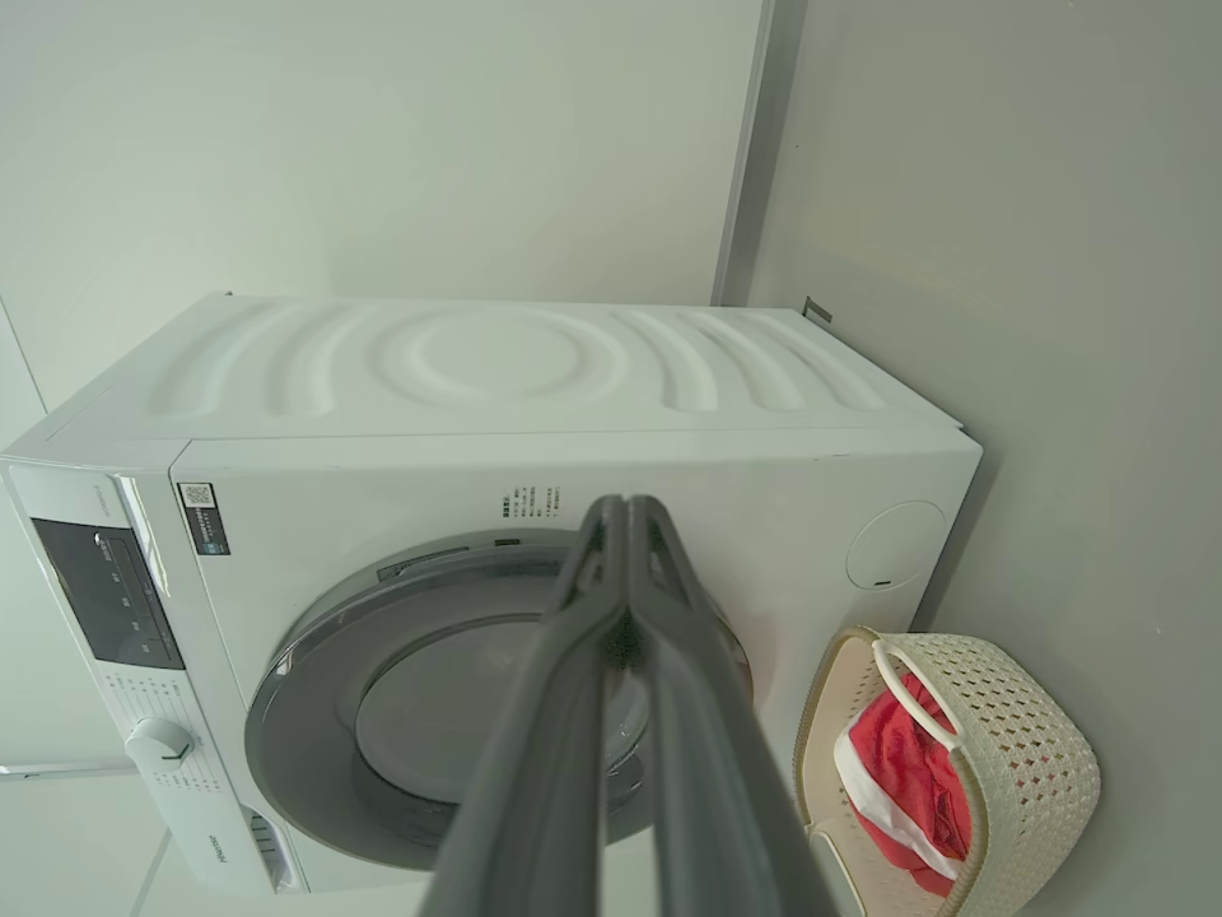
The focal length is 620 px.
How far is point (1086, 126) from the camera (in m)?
0.46
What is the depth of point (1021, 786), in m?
0.44
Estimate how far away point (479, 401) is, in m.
0.55
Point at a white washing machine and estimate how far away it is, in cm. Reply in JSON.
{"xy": [307, 488], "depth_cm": 46.4}
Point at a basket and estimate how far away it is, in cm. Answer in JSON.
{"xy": [1020, 749], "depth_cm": 45.3}
